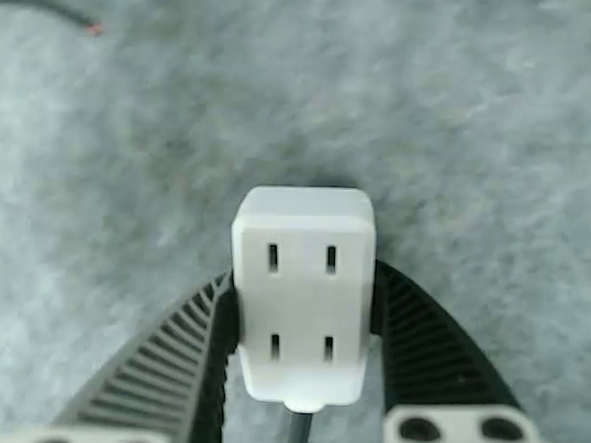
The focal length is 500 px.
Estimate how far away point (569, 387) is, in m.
0.140
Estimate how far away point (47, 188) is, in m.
0.143
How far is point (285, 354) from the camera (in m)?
0.119
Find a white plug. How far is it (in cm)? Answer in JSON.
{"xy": [303, 242], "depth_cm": 10.7}
